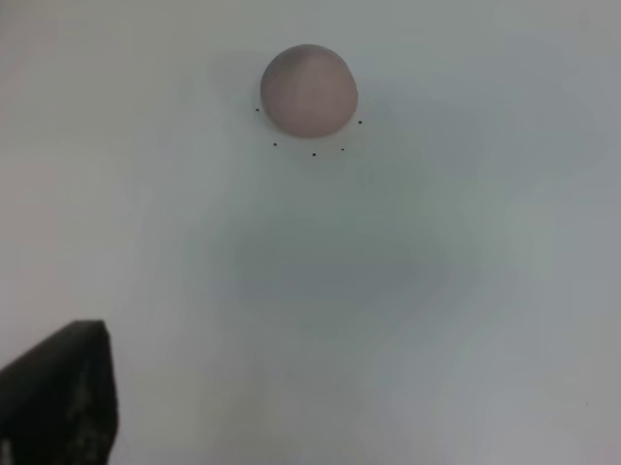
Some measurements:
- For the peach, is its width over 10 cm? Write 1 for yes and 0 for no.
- 0
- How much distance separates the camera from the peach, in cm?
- 43.6 cm
